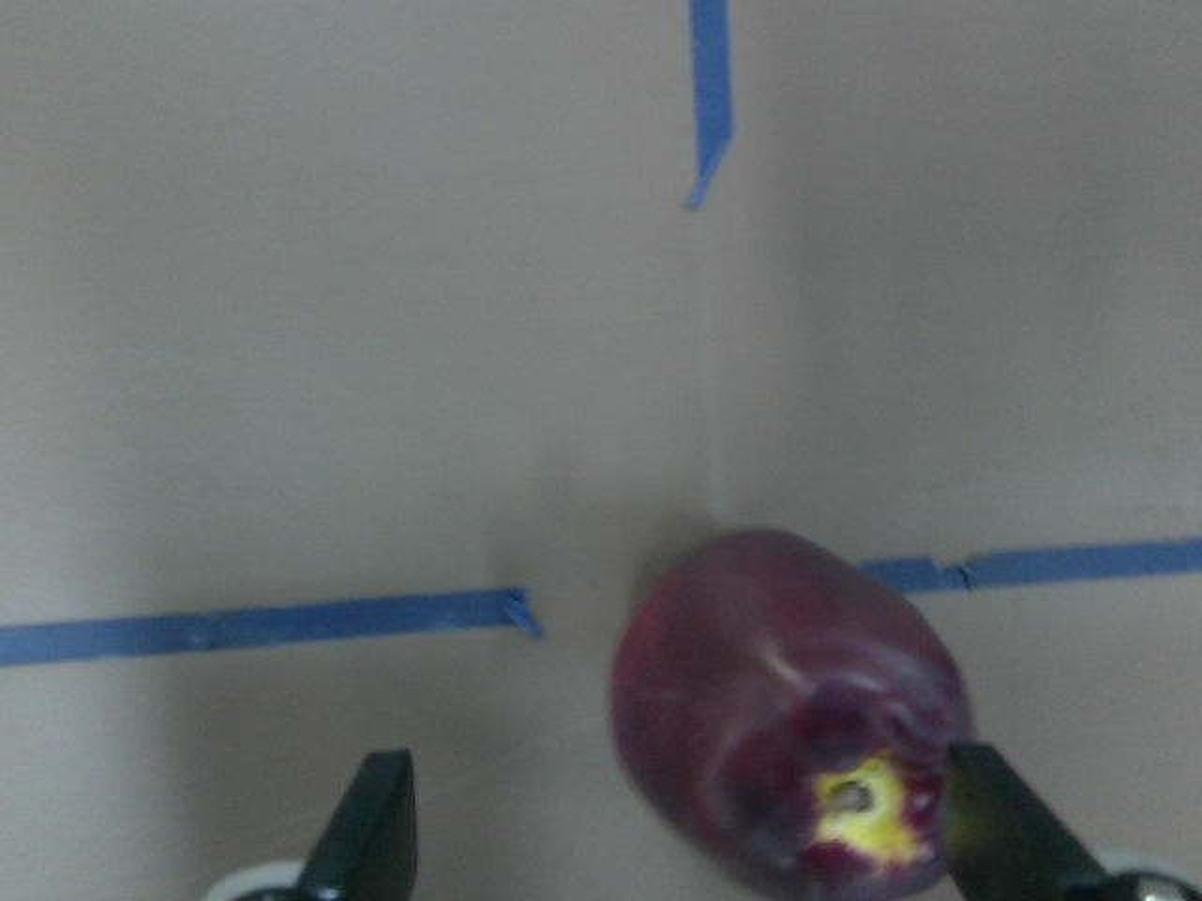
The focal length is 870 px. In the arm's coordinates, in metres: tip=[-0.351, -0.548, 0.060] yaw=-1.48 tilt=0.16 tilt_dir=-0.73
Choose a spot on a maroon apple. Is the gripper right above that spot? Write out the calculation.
Maroon apple: at (791, 702)
Going straight down, the gripper lands at: (649, 719)
Gap right in the image ≈ 0.025 m
Gap up in the image ≈ 0.008 m
Image right, in the arm's axes = (cos(yaw), sin(yaw)) = (cos(-1.48), sin(-1.48)) = (0.091, -0.996)
Image up, in the arm's axes = (-sin(yaw), cos(yaw)) = (0.996, 0.091)
Move = gap right * image right + gap up * image up = 0.025 * (0.091, -0.996) + 0.008 * (0.996, 0.091) = (0.010, -0.024) m
New position = tip + move = (-0.351, -0.548) + (0.010, -0.024) = (-0.341, -0.572) m
Distance to move = sqrt(0.010^2 + (-0.024)^2) = 0.026 m
Lined up (within 0.02 m)? 0.026 >= 0.02, so no
